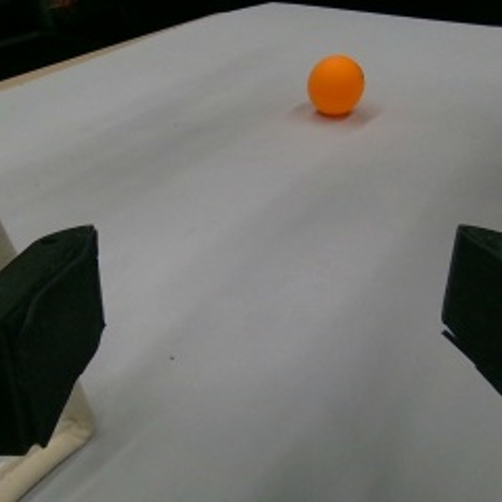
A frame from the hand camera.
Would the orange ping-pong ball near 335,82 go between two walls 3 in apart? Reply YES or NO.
YES
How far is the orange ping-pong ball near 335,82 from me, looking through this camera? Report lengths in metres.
About 0.313 m
